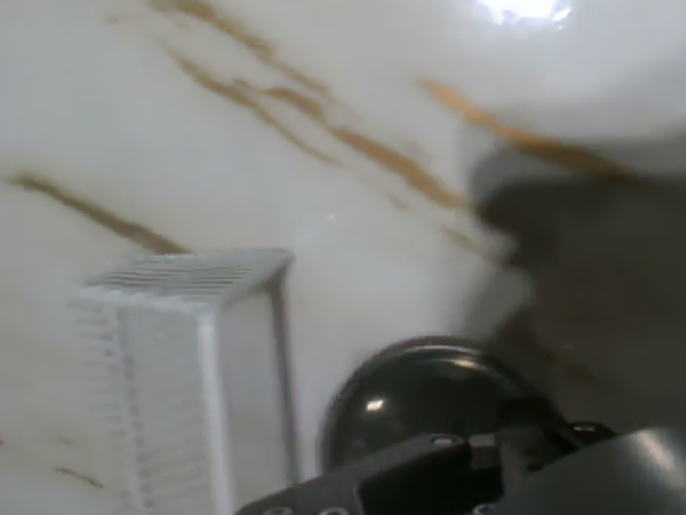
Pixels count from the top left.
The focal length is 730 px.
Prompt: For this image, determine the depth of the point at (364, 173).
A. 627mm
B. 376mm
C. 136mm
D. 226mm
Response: D

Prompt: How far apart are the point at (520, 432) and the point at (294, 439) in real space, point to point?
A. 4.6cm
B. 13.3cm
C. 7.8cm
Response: B

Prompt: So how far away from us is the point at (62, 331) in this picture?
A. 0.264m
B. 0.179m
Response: A

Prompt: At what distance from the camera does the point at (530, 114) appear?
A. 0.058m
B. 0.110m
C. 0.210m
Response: C

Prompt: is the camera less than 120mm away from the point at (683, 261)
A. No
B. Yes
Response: A

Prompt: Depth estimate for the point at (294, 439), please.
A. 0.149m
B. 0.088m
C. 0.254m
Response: C

